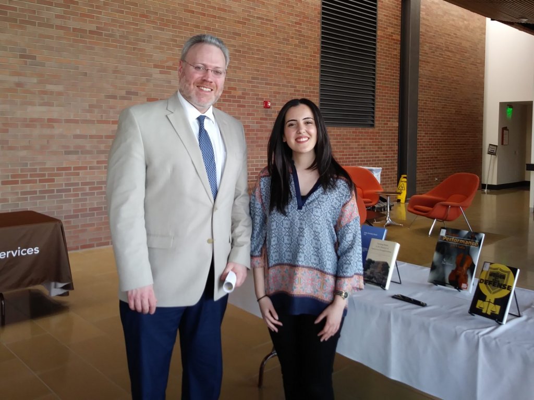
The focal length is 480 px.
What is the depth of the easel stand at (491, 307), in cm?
183.2
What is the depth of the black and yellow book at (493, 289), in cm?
180.9
